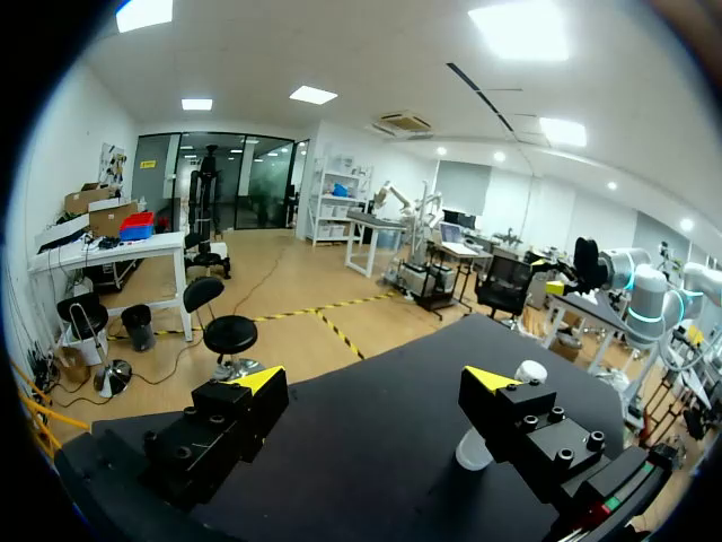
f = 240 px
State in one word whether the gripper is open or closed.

Open

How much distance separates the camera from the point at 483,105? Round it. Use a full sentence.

The camera sees the point at 483,105 at a depth of 1.7 m.

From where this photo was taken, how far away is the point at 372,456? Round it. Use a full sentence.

The camera sees the point at 372,456 at a depth of 0.3 m.

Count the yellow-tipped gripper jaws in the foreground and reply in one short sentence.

There are two yellow-tipped jaws in the foreground.

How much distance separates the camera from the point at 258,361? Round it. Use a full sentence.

The camera sees the point at 258,361 at a depth of 1.4 m.

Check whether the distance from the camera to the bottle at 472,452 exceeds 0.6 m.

No

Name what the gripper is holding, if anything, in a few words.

Nothing between its jaws

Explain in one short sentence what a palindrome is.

A palindrome is a word or phrase that reads the same forwards and backwards.

